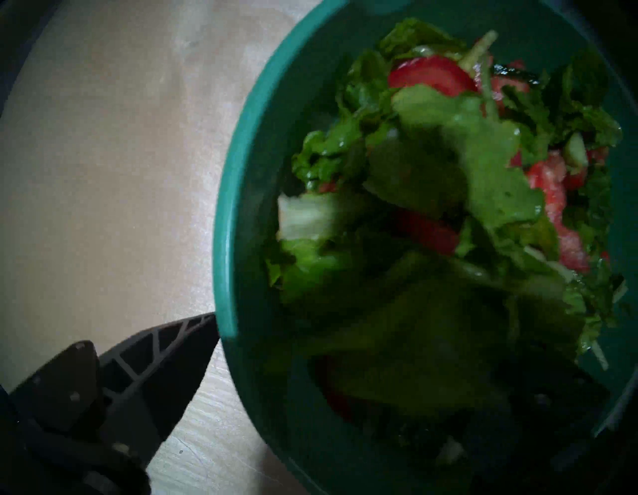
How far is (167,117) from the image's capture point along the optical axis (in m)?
0.14

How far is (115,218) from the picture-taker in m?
0.14

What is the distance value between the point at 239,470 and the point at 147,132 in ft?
0.82

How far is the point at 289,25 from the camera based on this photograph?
134 mm

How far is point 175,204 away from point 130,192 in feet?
0.11

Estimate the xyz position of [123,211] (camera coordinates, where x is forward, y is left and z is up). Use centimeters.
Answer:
(14.4, 12.4, 2.2)

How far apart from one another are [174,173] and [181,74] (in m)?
0.07

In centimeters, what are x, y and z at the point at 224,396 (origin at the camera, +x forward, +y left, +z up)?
(15.2, 5.9, -10.1)

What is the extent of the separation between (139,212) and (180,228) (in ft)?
0.10

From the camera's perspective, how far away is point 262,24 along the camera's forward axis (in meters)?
0.13

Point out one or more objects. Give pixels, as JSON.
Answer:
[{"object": "salad", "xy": [431, 166]}]

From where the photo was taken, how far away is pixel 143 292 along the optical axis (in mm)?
147

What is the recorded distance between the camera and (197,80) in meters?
0.14

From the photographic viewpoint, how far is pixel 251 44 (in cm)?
13.5

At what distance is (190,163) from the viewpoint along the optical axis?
0.14 metres
